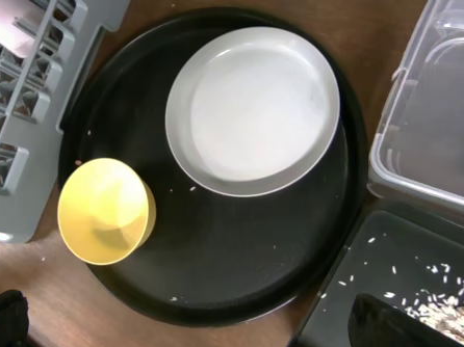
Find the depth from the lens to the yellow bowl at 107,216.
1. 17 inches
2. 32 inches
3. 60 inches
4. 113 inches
1

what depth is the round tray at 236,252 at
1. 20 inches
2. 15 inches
2

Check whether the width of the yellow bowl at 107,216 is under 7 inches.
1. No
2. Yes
2

